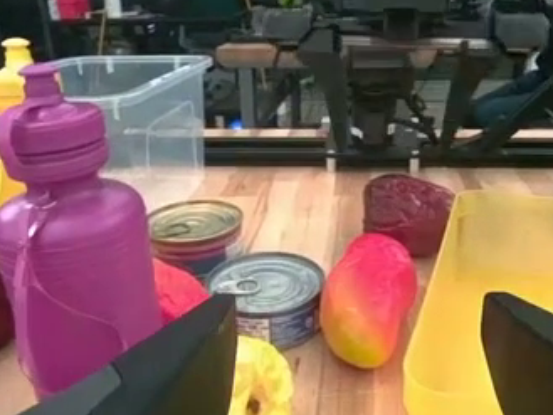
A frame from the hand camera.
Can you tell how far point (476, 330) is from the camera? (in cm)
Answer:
roughly 37.4 cm
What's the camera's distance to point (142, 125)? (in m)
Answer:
roughly 0.473 m
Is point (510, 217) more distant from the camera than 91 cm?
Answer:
no
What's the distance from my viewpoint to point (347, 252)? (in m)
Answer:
roughly 0.387 m
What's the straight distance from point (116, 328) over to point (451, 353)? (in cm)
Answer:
roughly 21.4 cm
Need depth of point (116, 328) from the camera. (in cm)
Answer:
roughly 27.1 cm
